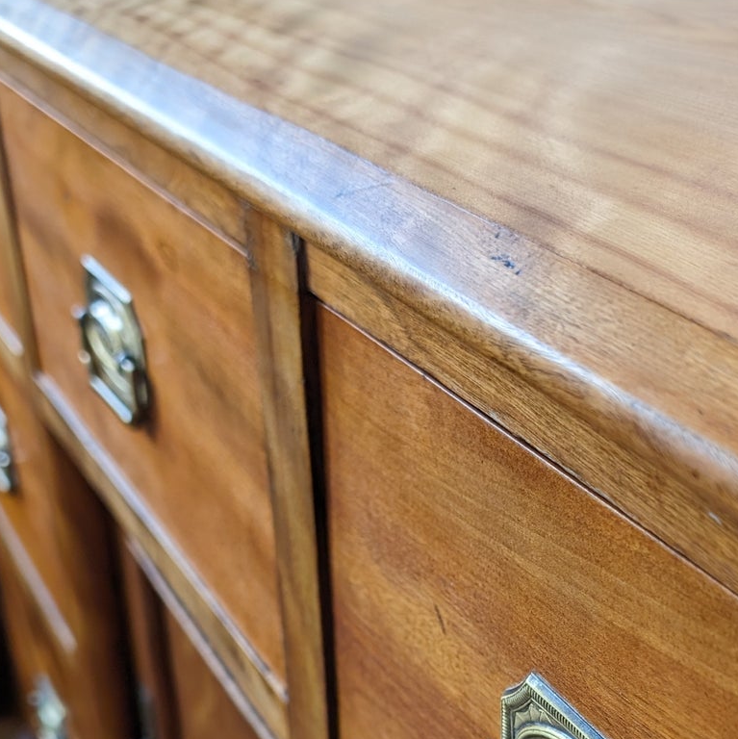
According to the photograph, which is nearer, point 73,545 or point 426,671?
point 426,671

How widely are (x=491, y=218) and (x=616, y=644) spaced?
11 cm

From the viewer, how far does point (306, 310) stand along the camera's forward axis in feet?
1.34

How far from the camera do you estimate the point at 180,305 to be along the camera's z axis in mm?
530

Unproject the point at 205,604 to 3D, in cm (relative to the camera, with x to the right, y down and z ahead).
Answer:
(-8, 12, 59)

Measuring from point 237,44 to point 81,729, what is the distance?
2.25 ft

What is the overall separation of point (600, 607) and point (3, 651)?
1.36 metres

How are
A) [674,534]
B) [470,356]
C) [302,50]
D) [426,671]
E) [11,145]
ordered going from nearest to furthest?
[674,534] < [470,356] < [426,671] < [302,50] < [11,145]

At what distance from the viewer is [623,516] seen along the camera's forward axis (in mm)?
270

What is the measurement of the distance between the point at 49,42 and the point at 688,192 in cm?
33

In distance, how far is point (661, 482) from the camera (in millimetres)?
245

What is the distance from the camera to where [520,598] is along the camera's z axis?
1.06 feet

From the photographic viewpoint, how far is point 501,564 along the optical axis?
0.33 metres

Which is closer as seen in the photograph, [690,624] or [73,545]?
[690,624]

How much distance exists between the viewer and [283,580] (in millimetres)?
487

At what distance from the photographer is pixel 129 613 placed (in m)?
0.83

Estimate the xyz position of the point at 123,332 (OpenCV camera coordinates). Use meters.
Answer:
(-0.12, -0.02, 0.60)

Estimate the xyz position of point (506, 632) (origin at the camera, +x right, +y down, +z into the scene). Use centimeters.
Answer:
(4, 7, 34)

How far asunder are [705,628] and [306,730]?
0.95ft

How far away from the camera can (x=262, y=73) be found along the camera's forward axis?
44 cm

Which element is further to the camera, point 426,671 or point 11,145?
point 11,145

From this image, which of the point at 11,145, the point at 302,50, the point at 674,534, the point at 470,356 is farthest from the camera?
the point at 11,145

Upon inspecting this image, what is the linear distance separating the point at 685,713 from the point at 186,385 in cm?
33
